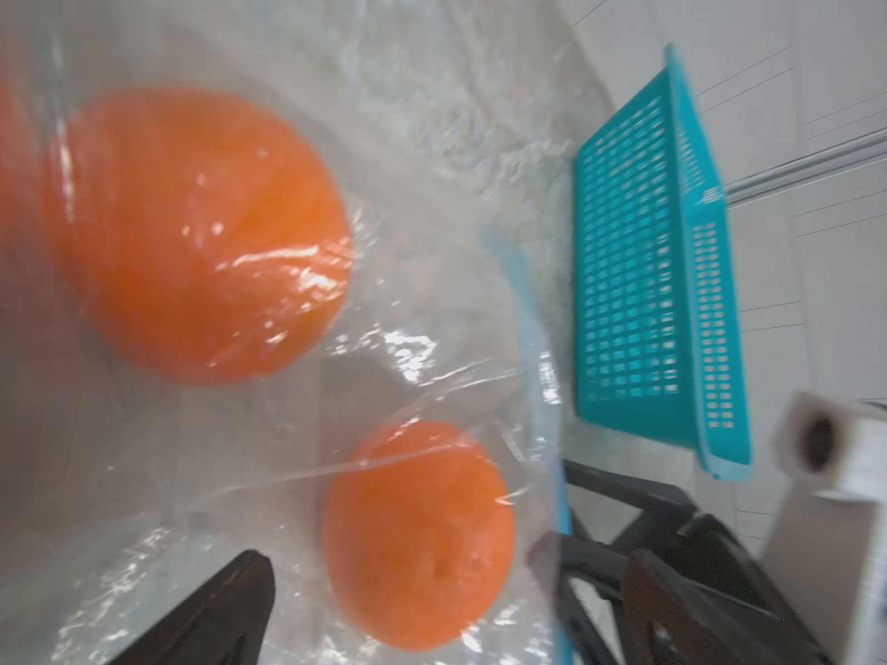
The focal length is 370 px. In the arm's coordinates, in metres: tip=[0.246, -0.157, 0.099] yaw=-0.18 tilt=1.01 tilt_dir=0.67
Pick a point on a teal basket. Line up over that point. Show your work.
Teal basket: at (661, 374)
Where the gripper would land: (296, 516)
Gap right in the picture: about 0.241 m
Gap up in the picture: about 0.072 m
Picture right, in the arm's axes = (cos(yaw), sin(yaw)) = (cos(-0.18), sin(-0.18)) = (0.984, -0.179)
Picture up, in the arm's axes = (-sin(yaw), cos(yaw)) = (0.179, 0.984)
Move = gap right * picture right + gap up * picture up = 0.241 * (0.984, -0.179) + 0.072 * (0.179, 0.984) = (0.250, 0.028) m
Target = tip + move = (0.246, -0.157) + (0.250, 0.028) = (0.496, -0.129) m
Length of the move = sqrt(0.250^2 + 0.028^2) = 0.252 m
Lined up before moving (within 0.02 m)? 0.252 >= 0.02, so no
